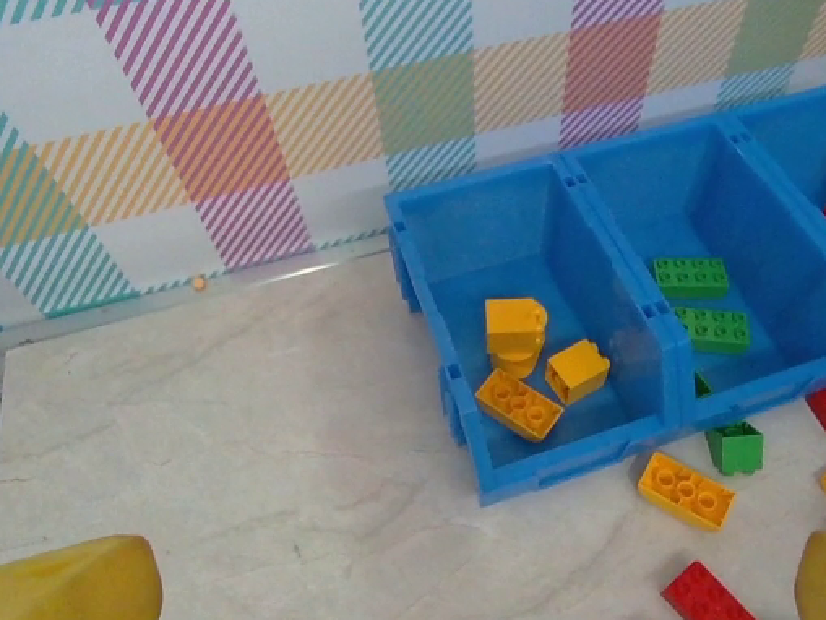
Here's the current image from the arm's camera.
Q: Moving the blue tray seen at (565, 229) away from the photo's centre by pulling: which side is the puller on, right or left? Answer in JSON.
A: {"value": "right"}
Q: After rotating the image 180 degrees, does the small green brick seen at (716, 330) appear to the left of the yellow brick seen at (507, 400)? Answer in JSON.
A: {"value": "yes"}
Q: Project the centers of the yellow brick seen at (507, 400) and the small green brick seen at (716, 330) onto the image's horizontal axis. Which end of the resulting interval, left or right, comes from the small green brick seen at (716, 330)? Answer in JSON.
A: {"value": "right"}
